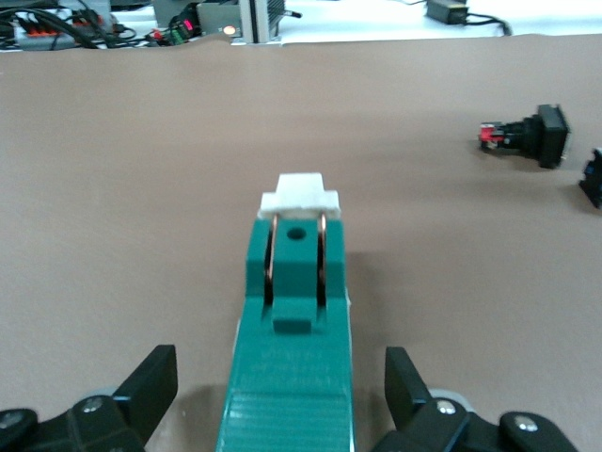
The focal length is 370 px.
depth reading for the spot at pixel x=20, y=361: 166 mm.
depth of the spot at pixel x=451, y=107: 383 mm.
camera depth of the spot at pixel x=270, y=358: 129 mm.
